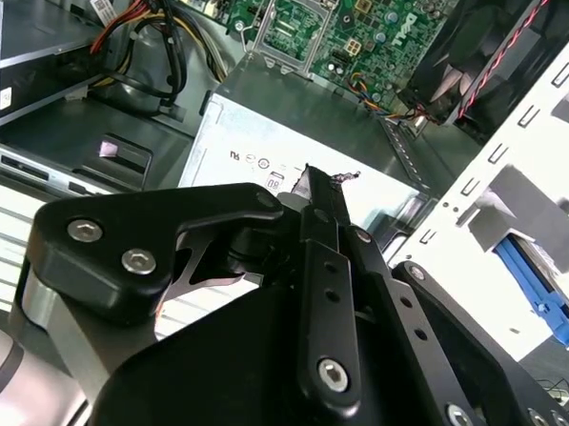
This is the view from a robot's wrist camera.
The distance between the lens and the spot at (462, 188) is 8.0 inches.
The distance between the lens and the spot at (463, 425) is 2.4 inches.
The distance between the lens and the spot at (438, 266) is 17.7 inches.
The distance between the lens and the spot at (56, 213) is 3.0 inches.
